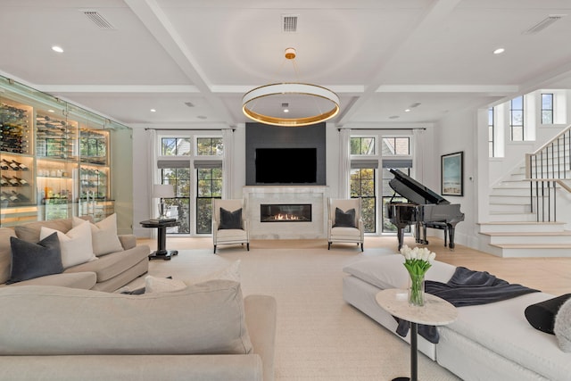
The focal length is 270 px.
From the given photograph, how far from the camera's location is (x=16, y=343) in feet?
2.94

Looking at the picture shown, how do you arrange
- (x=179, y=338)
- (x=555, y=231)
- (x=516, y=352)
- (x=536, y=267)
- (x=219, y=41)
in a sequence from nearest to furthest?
(x=179, y=338)
(x=516, y=352)
(x=219, y=41)
(x=536, y=267)
(x=555, y=231)

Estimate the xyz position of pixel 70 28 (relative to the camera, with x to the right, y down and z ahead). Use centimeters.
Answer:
(-238, -179, 303)

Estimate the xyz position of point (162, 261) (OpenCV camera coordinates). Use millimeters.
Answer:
(-2175, 1265, 4863)

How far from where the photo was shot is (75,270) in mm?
2791

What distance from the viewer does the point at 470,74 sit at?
4.29 meters

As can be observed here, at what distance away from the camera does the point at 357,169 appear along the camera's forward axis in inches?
294

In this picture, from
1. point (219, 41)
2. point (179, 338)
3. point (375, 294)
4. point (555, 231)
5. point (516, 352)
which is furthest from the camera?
point (555, 231)

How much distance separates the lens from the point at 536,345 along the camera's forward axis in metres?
1.47

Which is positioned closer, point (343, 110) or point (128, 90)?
point (128, 90)

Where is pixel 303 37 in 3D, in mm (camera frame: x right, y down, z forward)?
(212, -1775, 3174)

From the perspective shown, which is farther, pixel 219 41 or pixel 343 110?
pixel 343 110

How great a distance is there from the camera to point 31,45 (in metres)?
3.38

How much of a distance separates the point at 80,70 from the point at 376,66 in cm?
437

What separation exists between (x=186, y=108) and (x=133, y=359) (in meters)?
5.71

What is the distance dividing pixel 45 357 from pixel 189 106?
5491 millimetres

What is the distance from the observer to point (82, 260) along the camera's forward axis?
9.93 feet

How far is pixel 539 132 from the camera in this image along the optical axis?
700 cm

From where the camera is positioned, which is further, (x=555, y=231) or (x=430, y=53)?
(x=555, y=231)

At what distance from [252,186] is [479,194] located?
506cm

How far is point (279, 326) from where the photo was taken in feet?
8.30

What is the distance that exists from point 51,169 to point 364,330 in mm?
5718

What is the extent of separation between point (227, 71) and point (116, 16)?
61.9 inches
